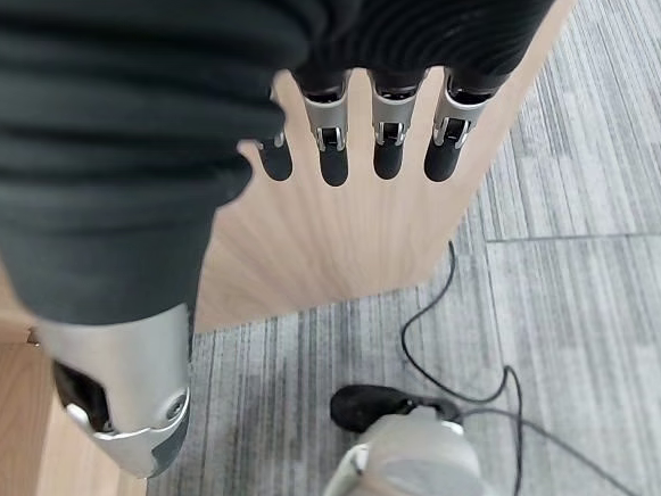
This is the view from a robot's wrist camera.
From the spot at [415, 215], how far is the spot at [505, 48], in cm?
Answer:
22.3 cm
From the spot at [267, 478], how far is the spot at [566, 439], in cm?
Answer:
40.6 cm
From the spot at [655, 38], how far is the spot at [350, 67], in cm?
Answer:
92.8 cm
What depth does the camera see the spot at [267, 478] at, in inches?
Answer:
19.2 in
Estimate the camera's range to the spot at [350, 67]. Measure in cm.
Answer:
8.0 cm
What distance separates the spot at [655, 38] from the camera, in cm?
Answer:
69.4 cm
